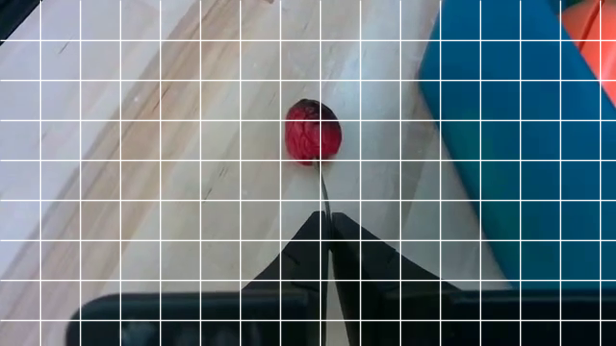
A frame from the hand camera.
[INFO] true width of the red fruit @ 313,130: 0.8 in
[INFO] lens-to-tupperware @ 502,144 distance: 3.7 in
